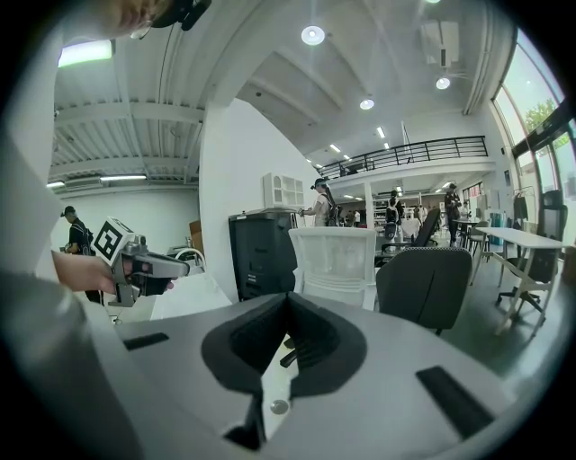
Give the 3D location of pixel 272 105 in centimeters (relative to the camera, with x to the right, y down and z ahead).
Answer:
(-56.2, -440.9, 385.2)

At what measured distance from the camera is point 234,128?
6.699ft

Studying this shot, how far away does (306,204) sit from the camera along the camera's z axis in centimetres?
332.5

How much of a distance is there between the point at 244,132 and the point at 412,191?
633.4 cm

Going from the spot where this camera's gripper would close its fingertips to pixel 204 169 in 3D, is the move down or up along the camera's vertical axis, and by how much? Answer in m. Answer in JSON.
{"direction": "up", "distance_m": 0.613}

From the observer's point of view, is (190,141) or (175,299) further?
(190,141)

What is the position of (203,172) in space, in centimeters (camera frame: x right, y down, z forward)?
(-78.7, -53.2, 110.1)

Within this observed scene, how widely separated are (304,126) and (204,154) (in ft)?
19.582

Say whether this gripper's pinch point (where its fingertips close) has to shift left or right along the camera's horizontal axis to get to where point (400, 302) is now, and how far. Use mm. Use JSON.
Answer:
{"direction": "right", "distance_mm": 487}

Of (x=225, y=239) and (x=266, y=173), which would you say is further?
(x=266, y=173)

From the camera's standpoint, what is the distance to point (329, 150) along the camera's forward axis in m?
5.861

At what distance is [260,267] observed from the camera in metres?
1.146

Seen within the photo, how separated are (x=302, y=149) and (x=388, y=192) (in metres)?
4.334

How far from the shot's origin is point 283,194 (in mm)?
2673

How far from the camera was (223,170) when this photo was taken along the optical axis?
1241 mm

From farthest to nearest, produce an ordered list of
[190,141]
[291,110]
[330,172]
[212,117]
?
[330,172]
[291,110]
[190,141]
[212,117]

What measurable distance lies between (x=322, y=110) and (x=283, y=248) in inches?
238.50

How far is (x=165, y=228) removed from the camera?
316.4cm

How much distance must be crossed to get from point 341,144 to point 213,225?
646.0cm

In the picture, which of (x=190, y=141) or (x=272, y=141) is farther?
(x=272, y=141)

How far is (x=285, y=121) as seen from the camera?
15.954ft

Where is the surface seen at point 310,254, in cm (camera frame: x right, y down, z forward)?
(12.5, 14.2, 73.1)

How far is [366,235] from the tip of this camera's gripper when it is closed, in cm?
54.7

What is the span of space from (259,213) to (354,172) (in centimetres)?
558.3

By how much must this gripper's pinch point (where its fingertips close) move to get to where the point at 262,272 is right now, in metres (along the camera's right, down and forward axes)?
(-0.216, 0.330, 1.034)

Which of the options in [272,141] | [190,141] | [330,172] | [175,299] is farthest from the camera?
[330,172]

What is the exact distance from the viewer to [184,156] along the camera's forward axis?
2402mm
